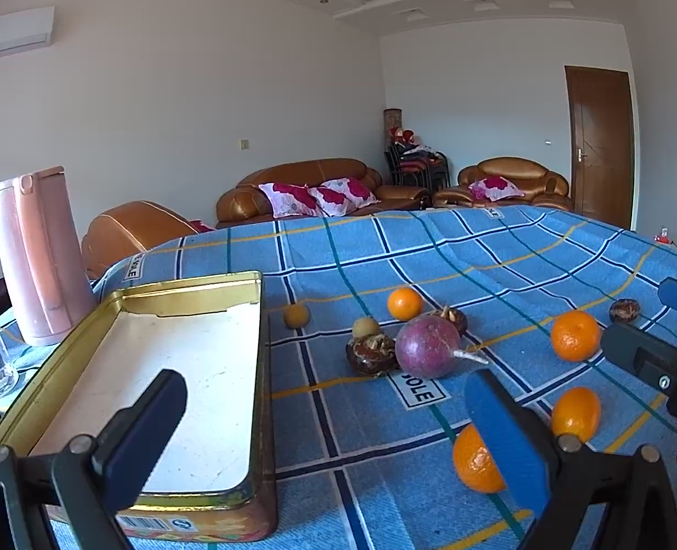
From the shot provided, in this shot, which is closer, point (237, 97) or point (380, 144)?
point (237, 97)

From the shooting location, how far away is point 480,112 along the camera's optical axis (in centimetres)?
367.0

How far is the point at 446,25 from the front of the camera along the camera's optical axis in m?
3.455

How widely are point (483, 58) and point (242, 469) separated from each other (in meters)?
4.746

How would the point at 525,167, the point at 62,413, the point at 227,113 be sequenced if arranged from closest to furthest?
the point at 62,413 → the point at 227,113 → the point at 525,167

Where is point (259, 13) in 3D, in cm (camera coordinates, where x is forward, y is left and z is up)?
(256.1, 76.2, 265.3)

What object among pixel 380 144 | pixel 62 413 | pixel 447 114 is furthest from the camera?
pixel 380 144

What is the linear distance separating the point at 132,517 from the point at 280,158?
10.980 ft

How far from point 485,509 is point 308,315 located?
0.853ft

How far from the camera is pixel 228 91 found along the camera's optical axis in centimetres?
256.3

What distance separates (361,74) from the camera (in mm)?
3877

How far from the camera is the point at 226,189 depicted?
109.05 inches

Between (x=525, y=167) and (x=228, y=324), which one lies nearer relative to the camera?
(x=228, y=324)

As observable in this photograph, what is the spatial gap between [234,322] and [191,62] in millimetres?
2845

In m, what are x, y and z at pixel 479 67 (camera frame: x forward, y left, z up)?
(3.451, -1.851, 2.670)

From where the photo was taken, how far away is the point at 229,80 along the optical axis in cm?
254.2

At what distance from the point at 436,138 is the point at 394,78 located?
1096 mm

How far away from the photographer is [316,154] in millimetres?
3531

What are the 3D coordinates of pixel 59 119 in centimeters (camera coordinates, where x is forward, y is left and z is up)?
(152.4, 191.1, 108.8)

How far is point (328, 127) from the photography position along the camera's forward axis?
11.784ft

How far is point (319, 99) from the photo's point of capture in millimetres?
3425

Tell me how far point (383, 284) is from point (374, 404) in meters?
0.223
